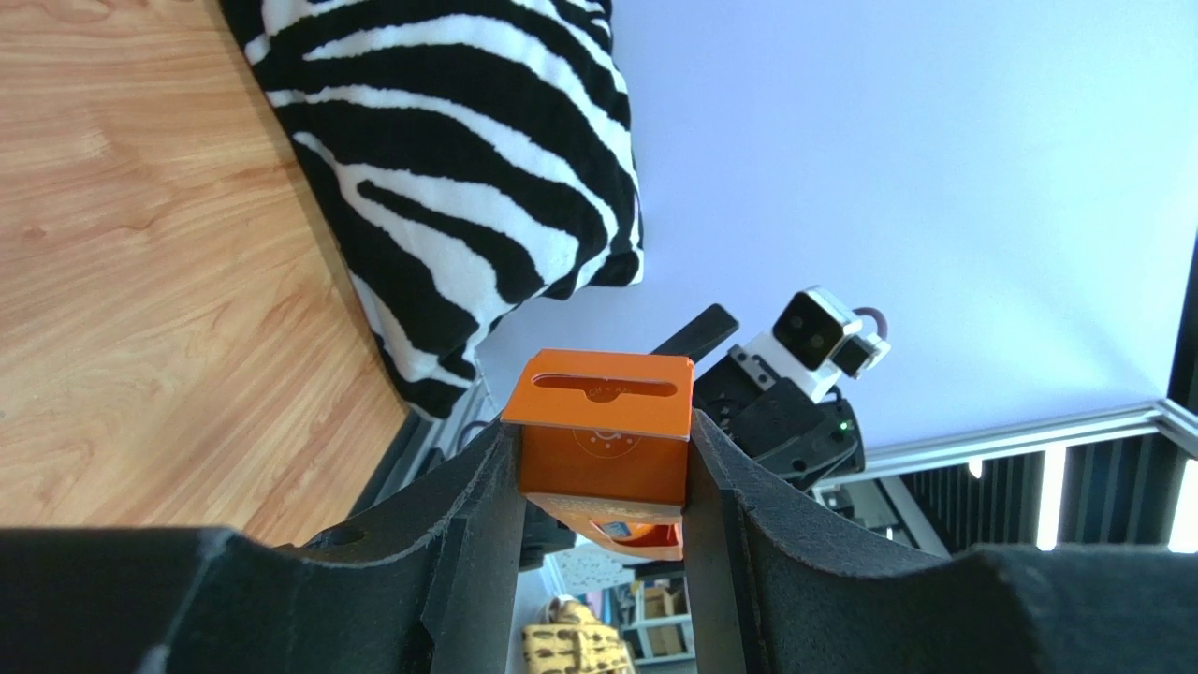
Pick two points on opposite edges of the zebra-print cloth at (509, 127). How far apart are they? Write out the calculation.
True size ≈ 30.5 cm
Edges: (324, 213), (620, 76)
Size in pixels = √((620 − 324)² + (213 − 76)²) = 326 px
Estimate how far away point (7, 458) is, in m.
0.25
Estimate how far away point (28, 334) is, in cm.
26.7
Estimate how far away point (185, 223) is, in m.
0.37
